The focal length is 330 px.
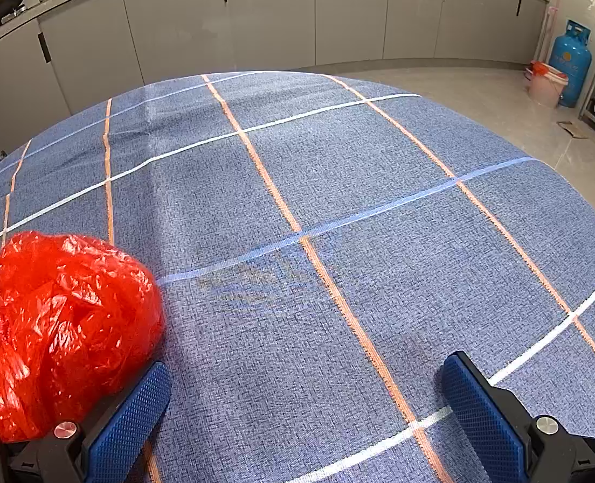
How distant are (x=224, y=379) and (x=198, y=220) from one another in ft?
0.264

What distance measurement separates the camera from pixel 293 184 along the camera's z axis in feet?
0.566

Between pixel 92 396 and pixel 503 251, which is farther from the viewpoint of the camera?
pixel 503 251

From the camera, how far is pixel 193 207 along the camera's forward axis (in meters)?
0.166

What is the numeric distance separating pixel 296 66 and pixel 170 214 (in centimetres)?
167.1

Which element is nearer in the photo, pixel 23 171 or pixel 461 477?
pixel 461 477

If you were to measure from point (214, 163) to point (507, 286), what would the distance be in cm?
16.8

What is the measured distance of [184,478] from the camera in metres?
0.087

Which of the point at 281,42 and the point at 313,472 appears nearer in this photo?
the point at 313,472

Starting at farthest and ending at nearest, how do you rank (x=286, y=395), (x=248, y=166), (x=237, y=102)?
1. (x=237, y=102)
2. (x=248, y=166)
3. (x=286, y=395)

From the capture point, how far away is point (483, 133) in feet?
0.661

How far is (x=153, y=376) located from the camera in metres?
0.093

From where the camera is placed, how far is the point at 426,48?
5.647 ft

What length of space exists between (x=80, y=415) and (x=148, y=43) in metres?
1.569

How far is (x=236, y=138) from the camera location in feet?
0.660

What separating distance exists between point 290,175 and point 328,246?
0.052 m

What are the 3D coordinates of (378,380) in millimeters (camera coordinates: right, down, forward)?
(29, 49, 108)

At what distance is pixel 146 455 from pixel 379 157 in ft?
0.605

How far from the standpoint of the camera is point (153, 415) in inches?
3.54

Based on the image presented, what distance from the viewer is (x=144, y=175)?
0.185 meters

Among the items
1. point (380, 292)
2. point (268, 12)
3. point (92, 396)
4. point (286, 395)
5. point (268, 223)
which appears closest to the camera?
point (92, 396)

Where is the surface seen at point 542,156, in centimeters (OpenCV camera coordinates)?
(119.6, -44.2, 127.8)

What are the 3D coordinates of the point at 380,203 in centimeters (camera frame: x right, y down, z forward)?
(4.1, -1.9, 16.2)
